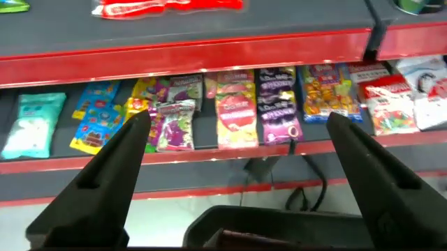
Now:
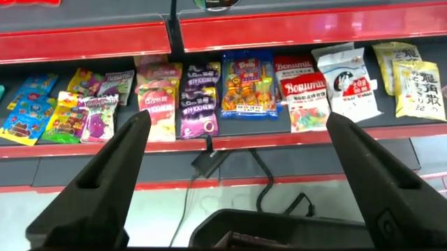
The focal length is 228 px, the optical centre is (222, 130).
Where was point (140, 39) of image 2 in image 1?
[331, 47]
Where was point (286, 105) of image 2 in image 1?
[366, 108]
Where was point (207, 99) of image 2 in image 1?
[285, 103]
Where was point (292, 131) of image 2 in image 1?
[377, 134]
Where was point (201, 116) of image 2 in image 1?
[284, 121]
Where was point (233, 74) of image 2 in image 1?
[311, 78]
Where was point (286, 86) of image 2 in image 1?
[367, 88]
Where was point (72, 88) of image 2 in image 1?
[139, 94]
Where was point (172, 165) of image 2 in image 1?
[223, 170]
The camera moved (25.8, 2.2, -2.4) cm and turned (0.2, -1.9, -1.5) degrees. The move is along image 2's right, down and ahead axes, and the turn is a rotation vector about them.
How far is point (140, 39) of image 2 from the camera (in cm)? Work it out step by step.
Match in image 1: (331, 47)
Lens distortion: small
Without the rotation = (331, 47) rotated by (-0.2, 1.9, 1.5) degrees = (342, 50)
Parallax in x = 342 - 140 = 202 px
Pixels from centre = 342 - 222 = 120 px
Depth = (focal length × move right - pixels from centre × move ahead) / parallax = (228 × 25.8 - 120 × (-2.4)) / 202 = (5882.4 - (-288)) / 202 = 6170.4 / 202 = 30.5 cm
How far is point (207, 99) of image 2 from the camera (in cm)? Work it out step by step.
Match in image 1: (285, 103)
Lens distortion: small
Without the rotation = (285, 103) rotated by (-0.2, 1.9, 1.5) degrees = (294, 105)
Parallax in x = 294 - 207 = 87 px
Pixels from centre = 294 - 222 = 72 px
Depth = (focal length × move right - pixels from centre × move ahead) / parallax = (228 × 25.8 - 72 × (-2.4)) / 87 = (5882.4 - (-172.8)) / 87 = 6055.2 / 87 = 69.6 cm
